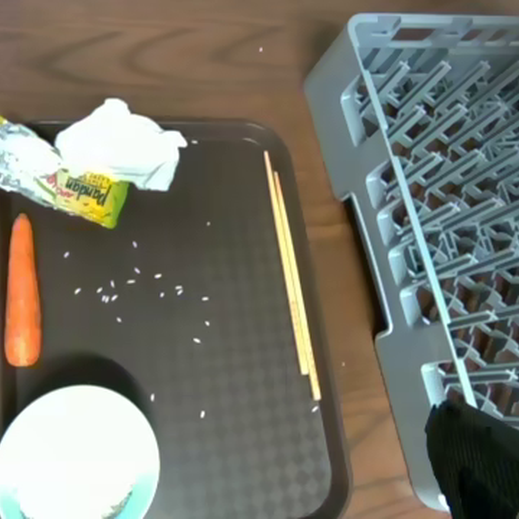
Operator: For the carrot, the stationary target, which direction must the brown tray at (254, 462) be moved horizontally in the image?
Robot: left
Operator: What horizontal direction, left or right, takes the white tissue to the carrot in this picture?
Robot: left
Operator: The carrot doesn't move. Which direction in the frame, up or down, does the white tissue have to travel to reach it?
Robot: down
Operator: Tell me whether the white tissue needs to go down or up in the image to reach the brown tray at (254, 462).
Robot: down
